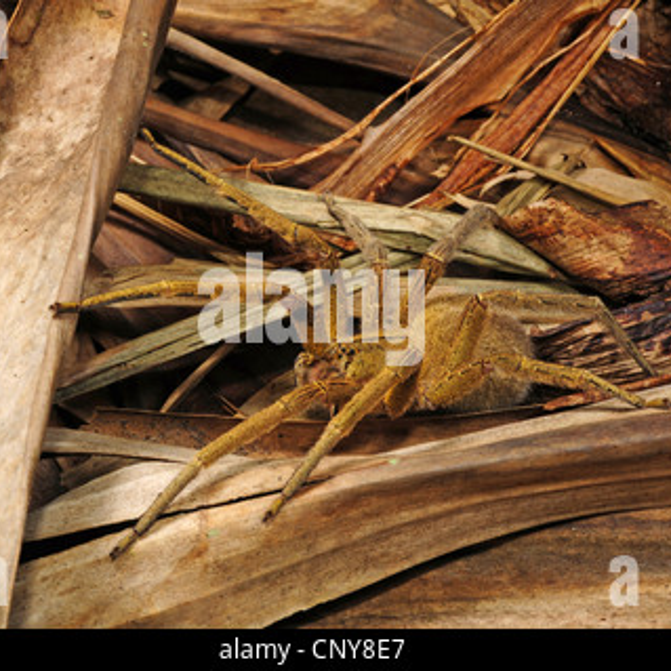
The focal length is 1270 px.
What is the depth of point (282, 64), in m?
0.26
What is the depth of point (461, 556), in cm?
19.0
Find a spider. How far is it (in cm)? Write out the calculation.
Position in the image: (417, 379)
Edge pixels: (114, 547), (602, 308)
Span in the image = sqrt((602 - 114)^2 + (547 - 308)^2) = 543 px
Actual span ≈ 9.5 cm
Depth = focal length * actual span / span in the image = 1270 * 9.5 / 543 = 22.2 cm
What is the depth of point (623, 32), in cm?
24.1
